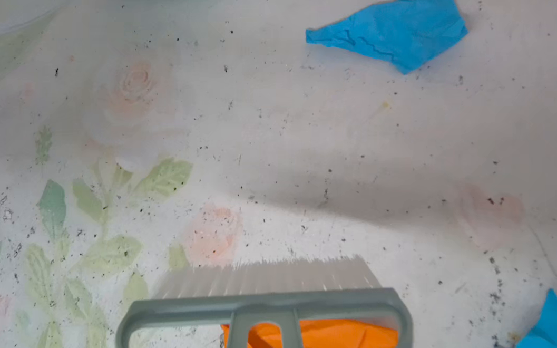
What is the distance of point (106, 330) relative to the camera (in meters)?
0.267

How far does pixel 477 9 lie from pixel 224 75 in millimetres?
181

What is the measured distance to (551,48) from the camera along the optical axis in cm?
21.6

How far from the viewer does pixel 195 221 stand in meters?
0.264

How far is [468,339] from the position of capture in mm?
199

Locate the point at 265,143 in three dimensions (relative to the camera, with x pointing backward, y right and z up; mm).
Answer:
(-259, -11, 21)

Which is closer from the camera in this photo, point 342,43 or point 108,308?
point 342,43

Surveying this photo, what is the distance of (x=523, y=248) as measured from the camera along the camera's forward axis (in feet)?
0.657

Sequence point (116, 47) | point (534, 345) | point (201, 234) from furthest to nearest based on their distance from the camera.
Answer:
point (116, 47)
point (201, 234)
point (534, 345)

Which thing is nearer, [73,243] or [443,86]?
[443,86]

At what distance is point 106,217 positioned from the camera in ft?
0.948

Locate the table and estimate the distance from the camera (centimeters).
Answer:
(344, 187), 23.6 centimeters

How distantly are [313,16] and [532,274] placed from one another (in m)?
0.209

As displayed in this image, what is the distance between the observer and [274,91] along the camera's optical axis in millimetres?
265

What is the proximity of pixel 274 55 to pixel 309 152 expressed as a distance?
0.079 meters

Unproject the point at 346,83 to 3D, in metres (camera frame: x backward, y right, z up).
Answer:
(-0.250, 0.047, 0.059)

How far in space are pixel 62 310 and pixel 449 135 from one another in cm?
31.4

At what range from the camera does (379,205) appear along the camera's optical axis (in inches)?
8.93
